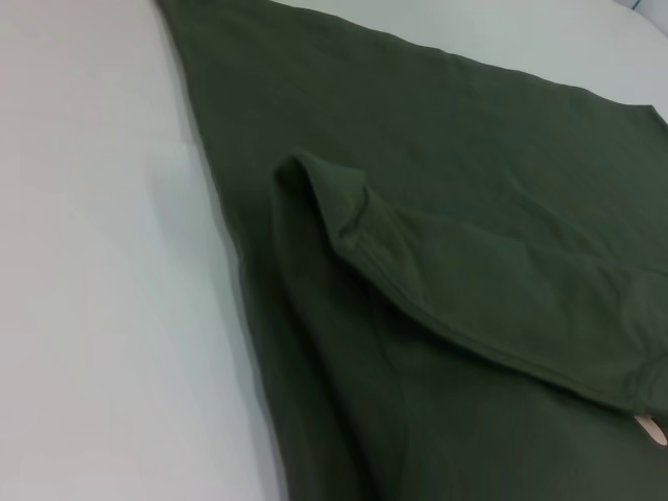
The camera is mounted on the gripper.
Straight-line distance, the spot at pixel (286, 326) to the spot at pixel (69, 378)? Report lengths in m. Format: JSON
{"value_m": 0.080}
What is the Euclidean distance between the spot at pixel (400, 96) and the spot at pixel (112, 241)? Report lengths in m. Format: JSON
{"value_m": 0.243}
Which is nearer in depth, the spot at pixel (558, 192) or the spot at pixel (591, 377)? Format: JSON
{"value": "spot at pixel (591, 377)"}
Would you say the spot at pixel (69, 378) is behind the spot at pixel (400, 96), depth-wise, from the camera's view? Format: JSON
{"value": false}
